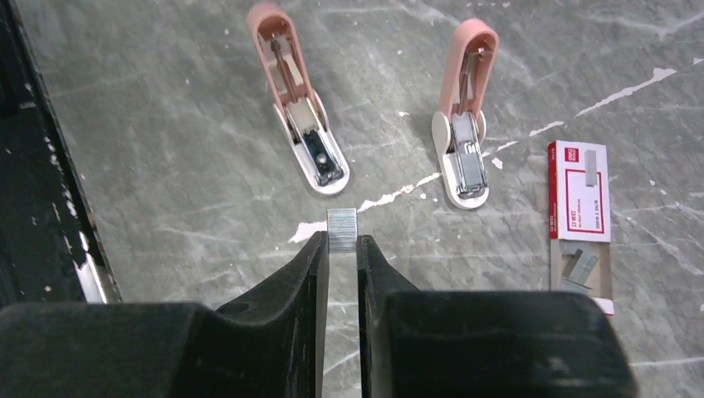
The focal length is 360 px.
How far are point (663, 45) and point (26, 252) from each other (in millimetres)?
474

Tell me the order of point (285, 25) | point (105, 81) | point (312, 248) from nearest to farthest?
point (312, 248), point (285, 25), point (105, 81)

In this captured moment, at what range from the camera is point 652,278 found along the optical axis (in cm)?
25.2

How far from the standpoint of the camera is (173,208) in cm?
22.2

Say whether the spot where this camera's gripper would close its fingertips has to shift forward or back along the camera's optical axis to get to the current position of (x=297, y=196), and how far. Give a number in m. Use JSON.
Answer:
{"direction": "forward", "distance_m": 0.083}

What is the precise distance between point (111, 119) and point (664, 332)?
396 mm

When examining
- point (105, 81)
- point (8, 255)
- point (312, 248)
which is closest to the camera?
point (312, 248)

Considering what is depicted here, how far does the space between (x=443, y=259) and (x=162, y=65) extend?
226 millimetres

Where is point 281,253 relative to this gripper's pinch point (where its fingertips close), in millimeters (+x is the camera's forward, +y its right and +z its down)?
(76, -42, 16)

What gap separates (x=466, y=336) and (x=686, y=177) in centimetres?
33.8

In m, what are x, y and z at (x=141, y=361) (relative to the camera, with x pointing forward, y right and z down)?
(0.030, -0.019, 0.014)

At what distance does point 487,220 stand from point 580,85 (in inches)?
5.24

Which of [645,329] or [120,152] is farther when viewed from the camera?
[645,329]

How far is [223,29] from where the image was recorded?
24.7 cm

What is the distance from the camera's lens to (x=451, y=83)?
0.214m

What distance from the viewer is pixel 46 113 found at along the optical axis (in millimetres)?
223

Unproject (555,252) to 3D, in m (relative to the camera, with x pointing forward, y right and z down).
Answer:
(0.242, 0.133, 0.037)

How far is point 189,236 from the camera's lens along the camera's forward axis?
22.1cm

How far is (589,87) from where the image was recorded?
273mm

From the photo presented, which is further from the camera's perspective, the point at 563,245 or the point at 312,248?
the point at 563,245

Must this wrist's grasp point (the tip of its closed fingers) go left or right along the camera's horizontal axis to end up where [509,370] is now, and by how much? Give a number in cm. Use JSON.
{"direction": "right", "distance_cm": 1.8}

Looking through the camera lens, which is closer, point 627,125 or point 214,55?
point 214,55

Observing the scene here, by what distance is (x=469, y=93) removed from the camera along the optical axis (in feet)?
0.742

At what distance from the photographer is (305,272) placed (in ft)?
0.320

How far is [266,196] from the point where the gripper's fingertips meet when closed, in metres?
0.099

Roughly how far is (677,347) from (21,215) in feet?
1.409

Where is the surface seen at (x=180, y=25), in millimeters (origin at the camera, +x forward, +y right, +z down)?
(244, -122, -118)
